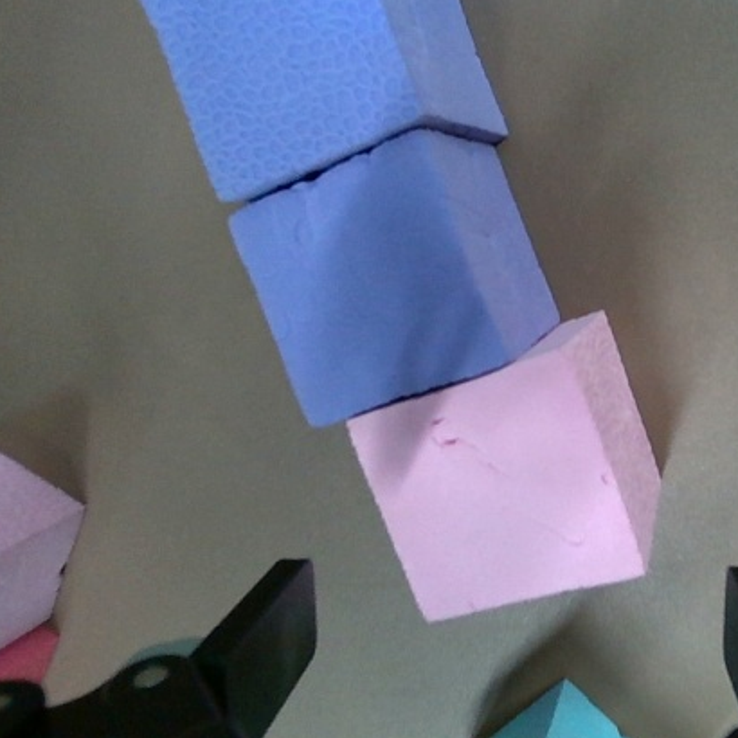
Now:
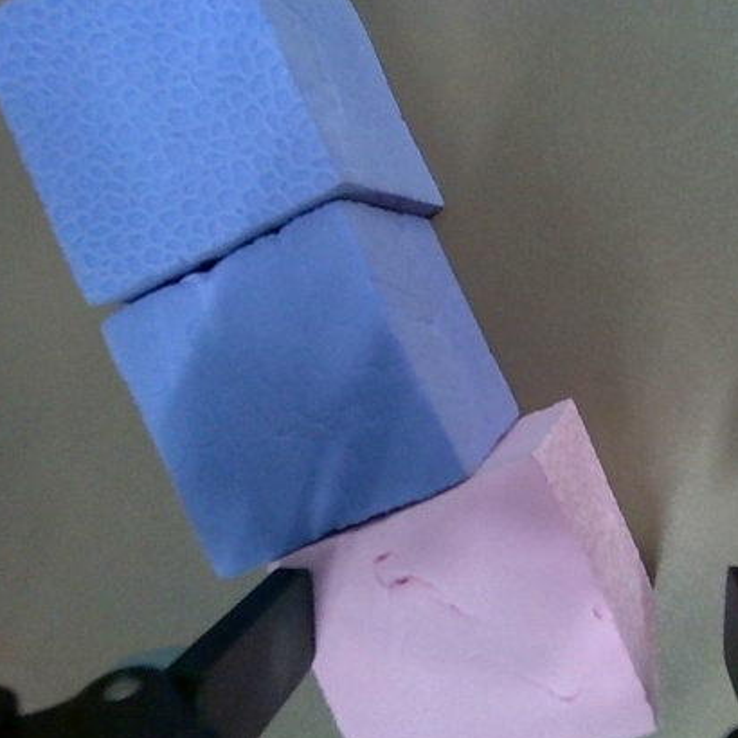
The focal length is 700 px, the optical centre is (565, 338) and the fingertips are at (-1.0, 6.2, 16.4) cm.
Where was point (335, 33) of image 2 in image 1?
out of view
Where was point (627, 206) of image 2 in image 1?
[667, 145]
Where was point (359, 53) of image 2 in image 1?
out of view
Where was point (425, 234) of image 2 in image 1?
[490, 160]
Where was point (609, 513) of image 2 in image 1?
[626, 409]
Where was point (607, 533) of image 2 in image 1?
[622, 423]
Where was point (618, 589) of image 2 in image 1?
[625, 465]
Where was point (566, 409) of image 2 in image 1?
[596, 318]
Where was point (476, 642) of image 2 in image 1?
[507, 494]
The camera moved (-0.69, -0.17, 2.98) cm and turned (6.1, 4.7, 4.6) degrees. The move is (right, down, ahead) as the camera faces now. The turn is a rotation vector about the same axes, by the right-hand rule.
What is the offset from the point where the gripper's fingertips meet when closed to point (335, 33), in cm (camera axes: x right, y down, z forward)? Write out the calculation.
Match in image 1: out of view, so can't triangulate
Depth ~ 16.2 cm
Right of the camera = (x - centre x) * depth / focal length = (335 - 565) * 16.2 / 700 = -5.3 cm
Down from the camera = (y - centre y) * depth / focal length = (33 - 338) * 16.2 / 700 = -7.1 cm
Offset = (right, down, depth) - fingertips = (-5.3, -7.1, 16.2) - (-1.0, 6.2, 16.4) = (-4.3, -13.3, -0.2) cm
Would the fingertips close on that exact spot? no
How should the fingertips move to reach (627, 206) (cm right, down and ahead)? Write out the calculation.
Match in image 1: (667, 145)
Lens distortion: small
With the camera's turn undone = (667, 145) rotated by (-6.1, -4.7, -4.6) degrees = (595, 219)
Disparity in x = 595 - 627 = -32 px
Pixels from centre = 595 - 565 = 30 px
Depth = (focal length * move right - pixels from centre * move ahead) / disparity = (700 * (-0.69) - 30 * 2.98) / (-32) = (-483 - 89.4) / (-32) = -572.4 / (-32) = 17.9 cm
Right of the camera = (x - centre x) * depth / focal length = (627 - 565) * 17.9 / 700 = 1.6 cm
Down from the camera = (y - centre y) * depth / focal length = (206 - 338) * 17.9 / 700 = -3.4 cm
Offset = (right, down, depth) - fingertips = (1.6, -3.4, 17.9) - (-1.0, 6.2, 16.4) = (2.6, -9.6, 1.5) cm
Would the fingertips close on that exact spot? no
